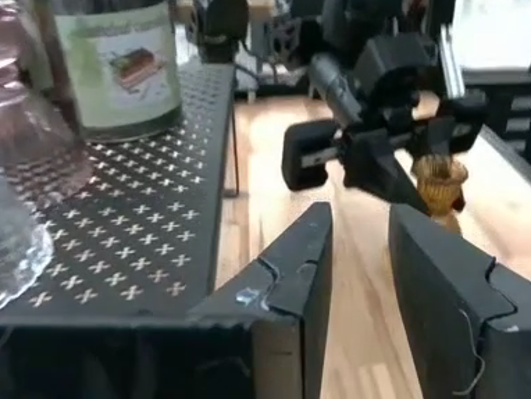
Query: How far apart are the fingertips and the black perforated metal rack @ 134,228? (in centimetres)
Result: 13.6
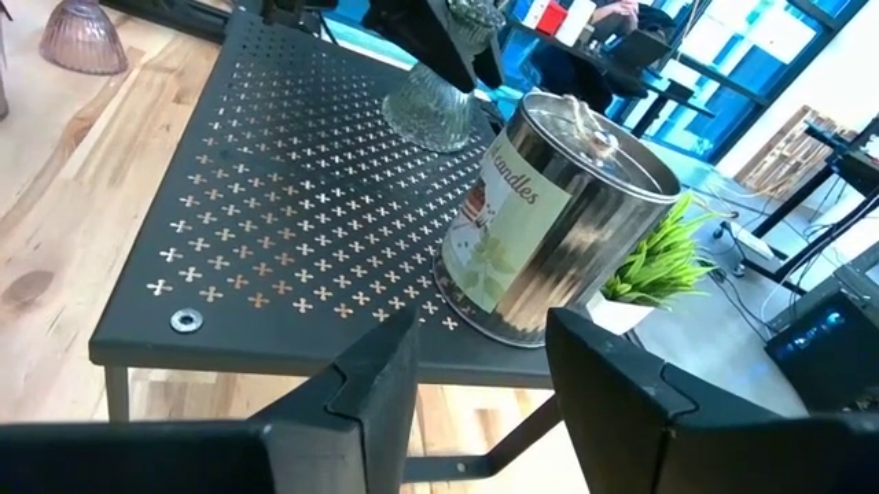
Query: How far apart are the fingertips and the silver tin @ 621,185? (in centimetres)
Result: 7.8
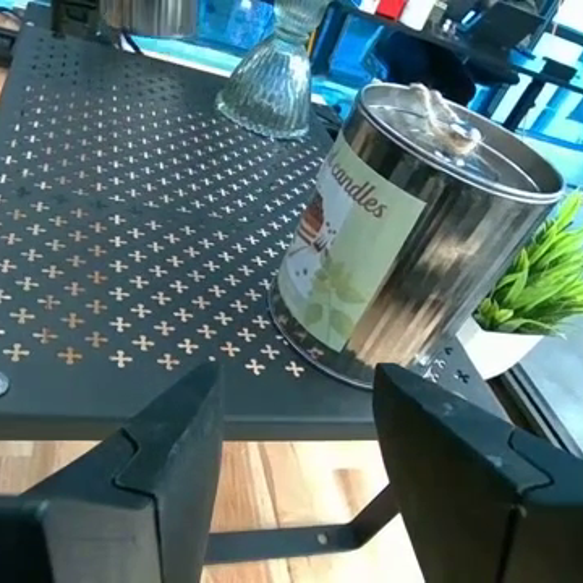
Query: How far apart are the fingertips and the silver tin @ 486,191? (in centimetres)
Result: 8.3
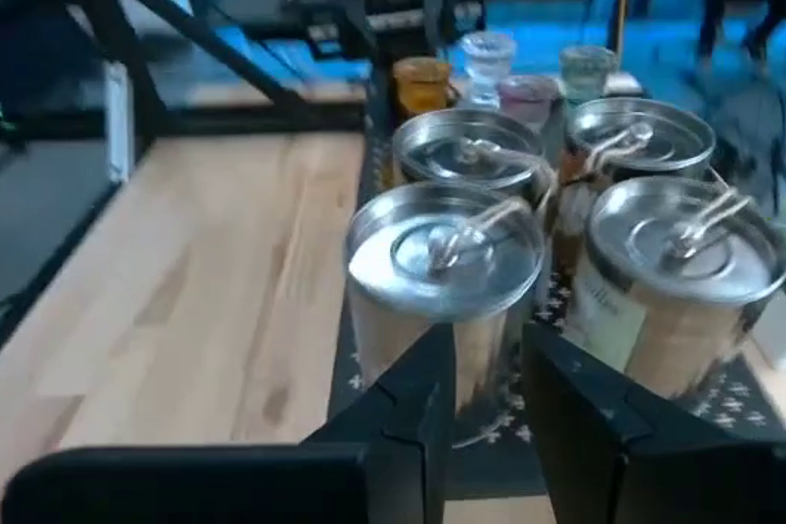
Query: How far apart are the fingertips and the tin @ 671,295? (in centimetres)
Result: 8.8
